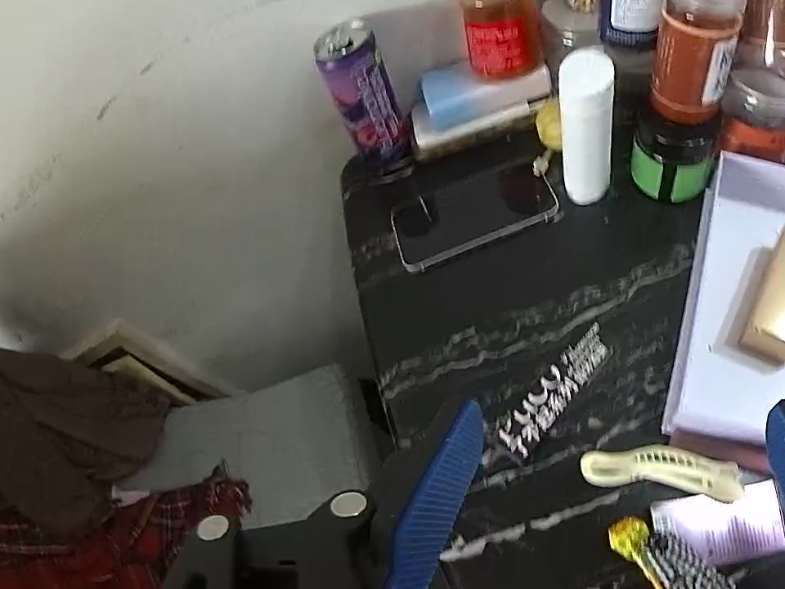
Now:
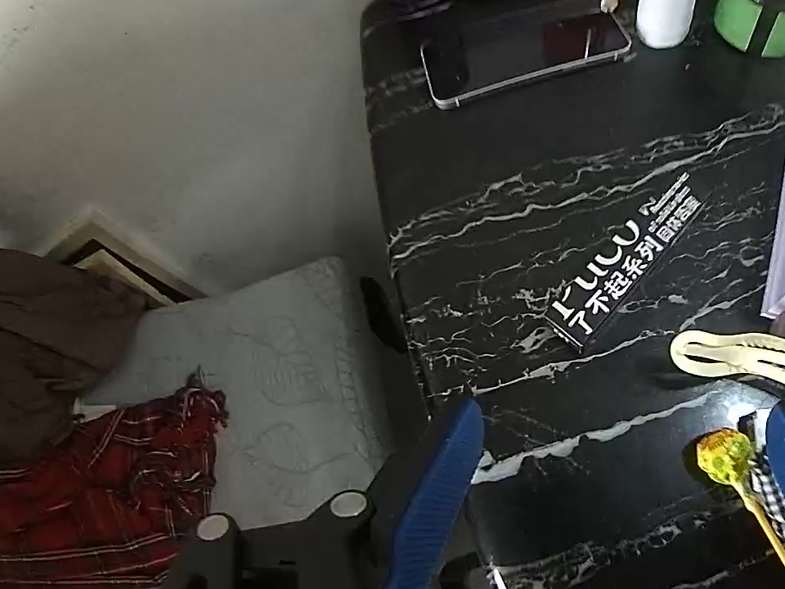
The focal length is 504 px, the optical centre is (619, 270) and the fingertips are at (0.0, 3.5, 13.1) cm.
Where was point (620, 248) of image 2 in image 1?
[546, 389]
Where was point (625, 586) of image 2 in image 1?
out of view
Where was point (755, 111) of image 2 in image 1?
[662, 256]
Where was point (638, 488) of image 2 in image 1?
[569, 561]
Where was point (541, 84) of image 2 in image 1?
[487, 248]
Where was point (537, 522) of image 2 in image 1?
[498, 586]
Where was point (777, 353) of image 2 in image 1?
[667, 462]
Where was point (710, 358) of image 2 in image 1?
[614, 470]
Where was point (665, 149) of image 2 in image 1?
[585, 298]
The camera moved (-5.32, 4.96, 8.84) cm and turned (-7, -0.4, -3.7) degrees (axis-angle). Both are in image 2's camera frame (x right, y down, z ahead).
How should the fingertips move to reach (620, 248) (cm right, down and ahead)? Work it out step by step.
Match in image 1: (546, 389)
Lens distortion: small
Corrected for the turn = (546, 389) rotated by (7, 0.4, 3.7) degrees = (546, 321)
Disparity in x = 546 - 620 = -74 px
Pixels from centre = 546 - 619 = -73 px
Depth = (focal length * move right - pixels from centre * move ahead) / disparity = (504 * (-5.32) - (-73) * 8.84) / (-74) = (-2681.28 - (-645.32)) / (-74) = -2035.96 / (-74) = 27.5 cm
Right of the camera = (x - centre x) * depth / focal length = (620 - 619) * 27.5 / 504 = 0.1 cm
Down from the camera = (y - centre y) * depth / focal length = (248 - 270) * 27.5 / 504 = -1.2 cm
Offset = (right, down, depth) - fingertips = (0.1, -1.2, 27.5) - (0.0, 3.5, 13.1) = (0.1, -4.7, 14.4) cm
Between the fingers? no
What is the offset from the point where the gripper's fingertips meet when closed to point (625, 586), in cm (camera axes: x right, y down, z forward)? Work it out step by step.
Match in image 1: out of view, so can't triangulate
Depth ≈ 21.6 cm
Right of the camera ≈ 0.3 cm
Down from the camera ≈ 15.8 cm
Offset = (right, down, depth) - fingertips = (0.3, 15.8, 21.6) - (0.0, 3.5, 13.1) = (0.3, 12.3, 8.5) cm
Between the fingers? no
